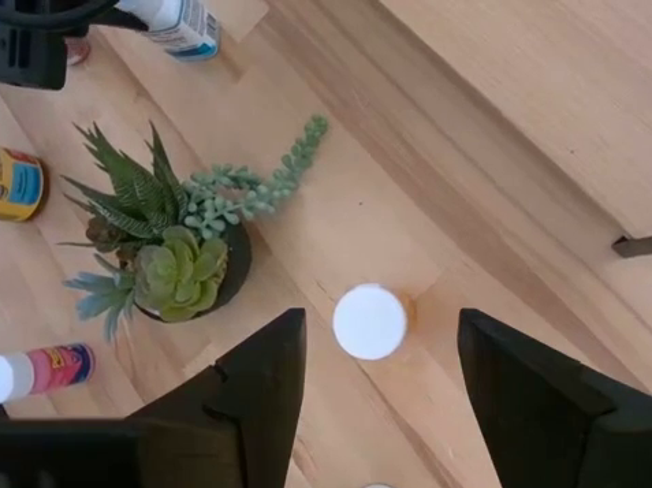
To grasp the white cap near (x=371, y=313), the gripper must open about 4.5 cm.
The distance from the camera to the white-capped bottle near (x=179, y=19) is 35.1 cm.
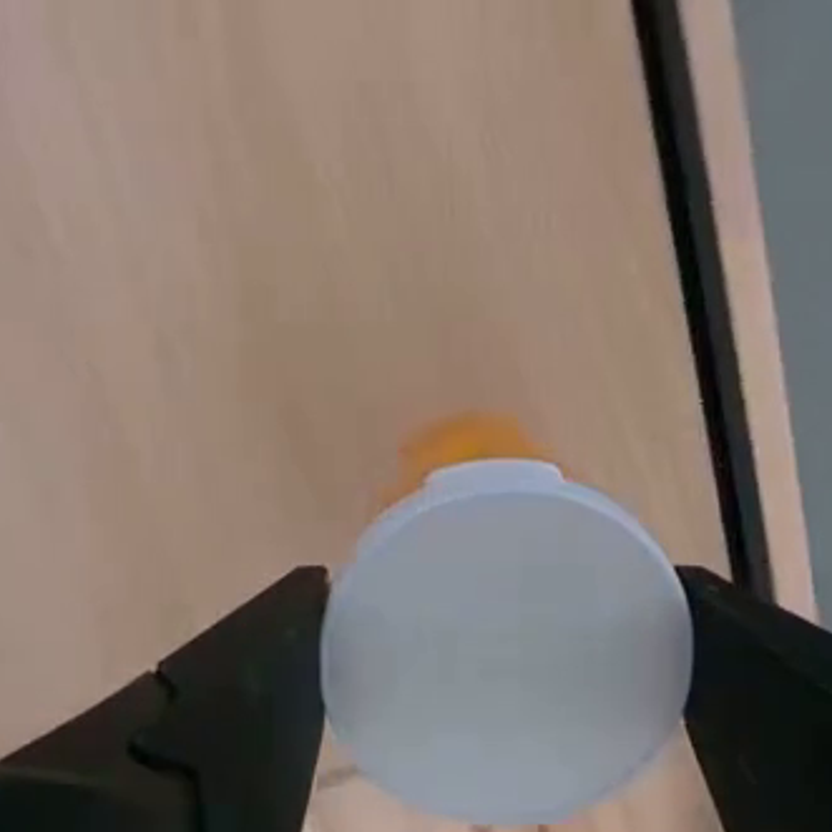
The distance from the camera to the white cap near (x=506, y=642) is 9.4 cm.
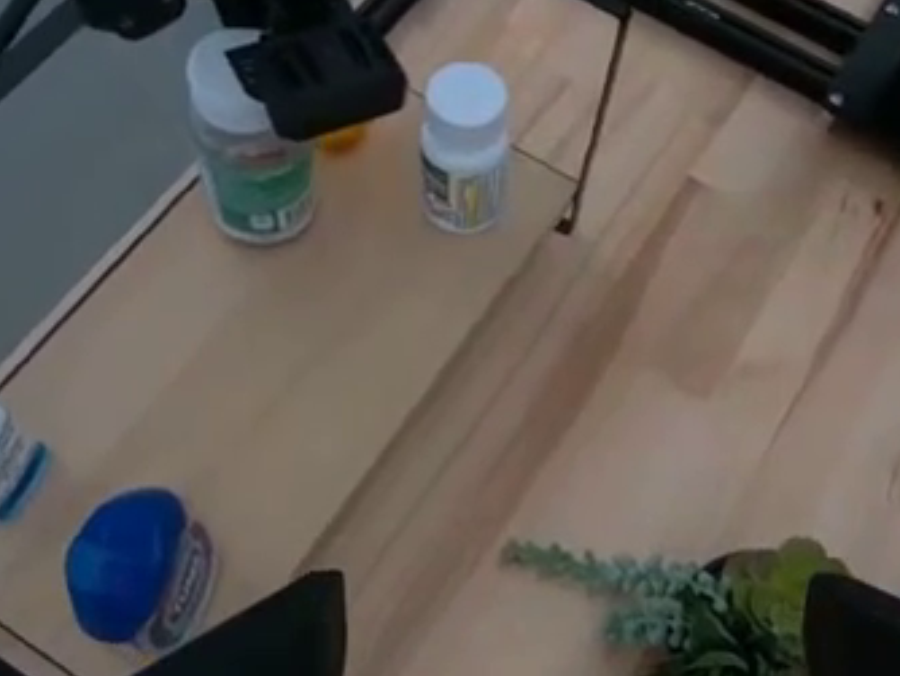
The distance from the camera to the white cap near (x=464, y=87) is 45.9 cm.
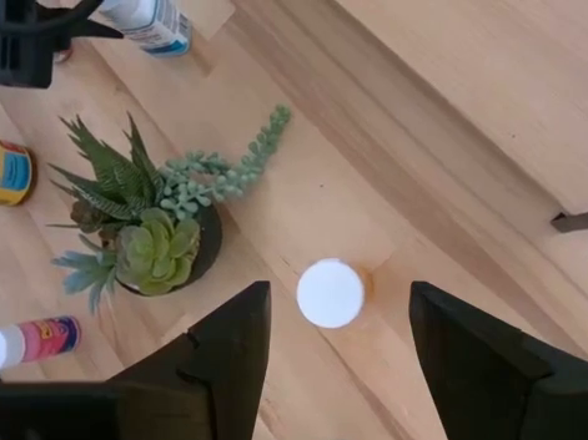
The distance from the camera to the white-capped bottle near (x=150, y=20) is 35.0 cm.
